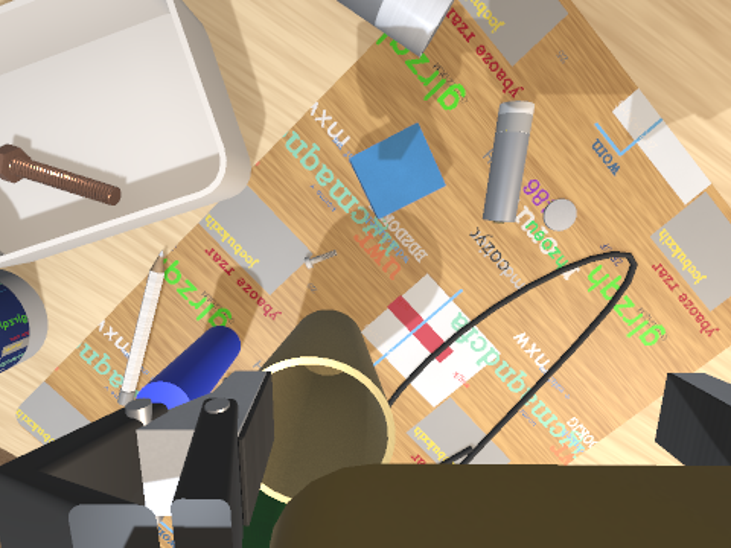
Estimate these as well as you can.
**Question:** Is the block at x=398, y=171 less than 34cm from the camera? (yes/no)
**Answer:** Yes.

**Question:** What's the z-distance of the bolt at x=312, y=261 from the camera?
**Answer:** The camera is 23.8cm from the bolt at x=312, y=261.

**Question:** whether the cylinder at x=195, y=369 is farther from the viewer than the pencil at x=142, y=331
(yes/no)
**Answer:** No.

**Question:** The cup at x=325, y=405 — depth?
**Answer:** Roughly 22.3cm.

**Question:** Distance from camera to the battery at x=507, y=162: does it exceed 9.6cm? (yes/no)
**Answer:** Yes.

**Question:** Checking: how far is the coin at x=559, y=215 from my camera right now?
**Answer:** Maybe 24.1cm.

